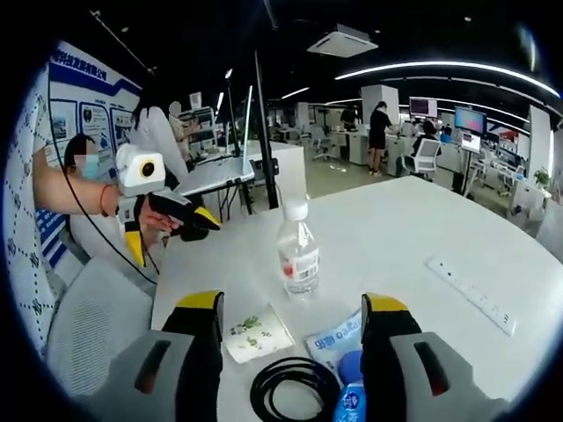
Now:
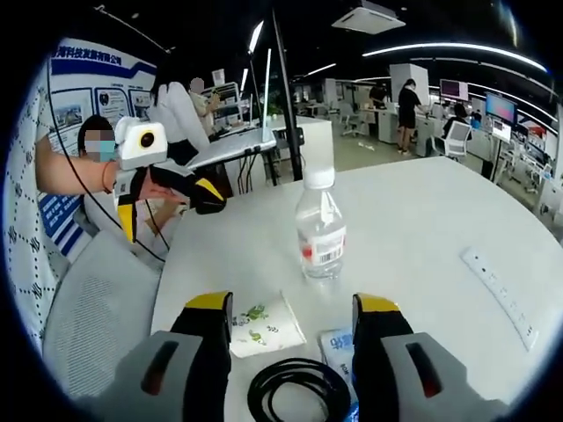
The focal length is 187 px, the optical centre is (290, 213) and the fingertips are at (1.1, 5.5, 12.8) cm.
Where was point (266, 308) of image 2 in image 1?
[259, 318]
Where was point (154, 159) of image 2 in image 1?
[153, 187]
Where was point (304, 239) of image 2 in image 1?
[286, 259]
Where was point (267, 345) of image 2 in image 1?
[263, 348]
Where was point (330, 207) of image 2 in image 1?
[305, 234]
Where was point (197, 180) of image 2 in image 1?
[195, 209]
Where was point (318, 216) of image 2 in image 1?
[296, 241]
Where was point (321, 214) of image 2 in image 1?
[298, 239]
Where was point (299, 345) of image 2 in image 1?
[289, 347]
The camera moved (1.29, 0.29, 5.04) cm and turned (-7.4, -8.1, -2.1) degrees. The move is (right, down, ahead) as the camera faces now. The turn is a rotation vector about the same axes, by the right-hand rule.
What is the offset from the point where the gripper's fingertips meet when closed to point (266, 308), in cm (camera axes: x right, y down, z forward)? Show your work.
Match in image 1: (259, 318)
Lens distortion: too large to triangulate
Depth ≈ 18.2 cm
Right of the camera ≈ -2.6 cm
Down from the camera ≈ 10.3 cm
Offset = (right, down, depth) − fingertips = (-2.6, 10.3, 18.2) − (1.1, 5.5, 12.8) = (-3.7, 4.8, 5.4) cm
Would closing now pinch that exact spot? no
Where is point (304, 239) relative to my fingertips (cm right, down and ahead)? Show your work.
Match in image 1: (286, 259)
Lens distortion: small
Corrected for the turn = (286, 259) rotated by (7.4, 8.1, 2.1) degrees = (311, 235)
Parallax in x = 311 − 304 = 7 px, too small to triangulate
Depth ≈ 20.9 cm
Right of the camera = (x − centre x) × depth ÷ focal length = (304 − 290) × 20.9 ÷ 187 = 1.6 cm
Down from the camera = (y − centre y) × depth ÷ focal length = (239 − 213) × 20.9 ÷ 187 = 2.9 cm
Offset = (right, down, depth) − fingertips = (1.6, 2.9, 20.9) − (1.1, 5.5, 12.8) = (0.5, -2.6, 8.1) cm
Would closing now pinch that exact spot? no
